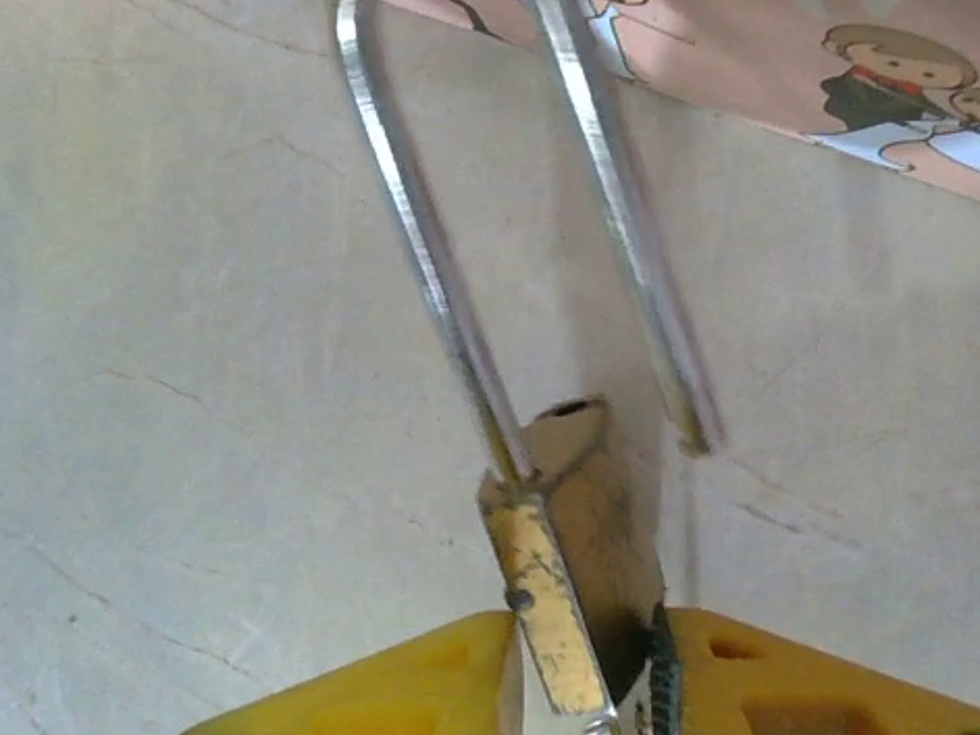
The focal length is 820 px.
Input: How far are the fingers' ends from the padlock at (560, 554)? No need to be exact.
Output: 2 centimetres
